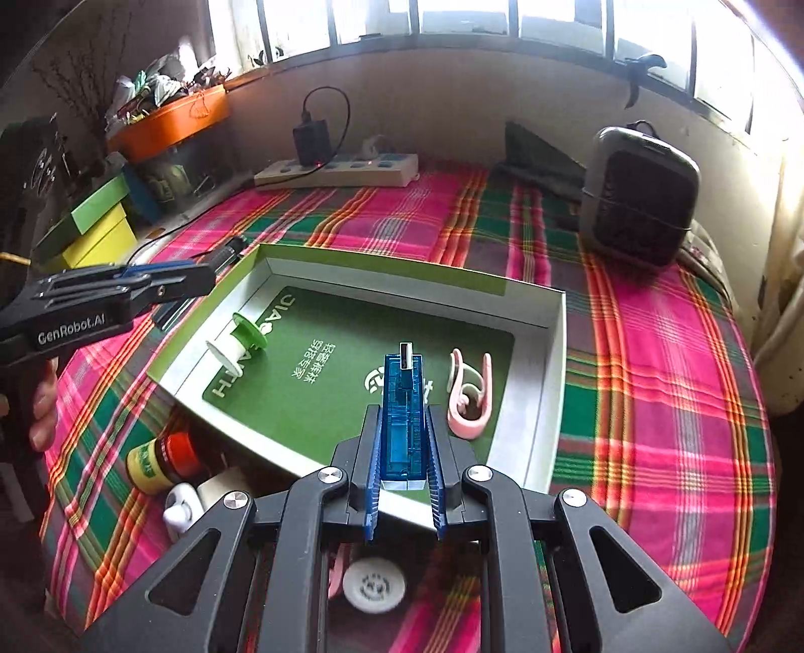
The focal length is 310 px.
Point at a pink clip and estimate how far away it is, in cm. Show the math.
Pixel: (462, 393)
Opposite edges: (449, 394), (492, 394)
Span in the image = 492 - 449 = 43 px
Physical span ~ 2.3 cm
Distance from the camera = focal length * physical span / span in the image = 310 * 2.3 / 43 = 16.6 cm
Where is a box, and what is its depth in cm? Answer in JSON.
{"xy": [339, 309], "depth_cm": 22.4}
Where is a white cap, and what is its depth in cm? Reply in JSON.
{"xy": [372, 581], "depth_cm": 10.0}
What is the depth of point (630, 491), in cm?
12.2
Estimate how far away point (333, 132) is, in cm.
43.1
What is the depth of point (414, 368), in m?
0.12
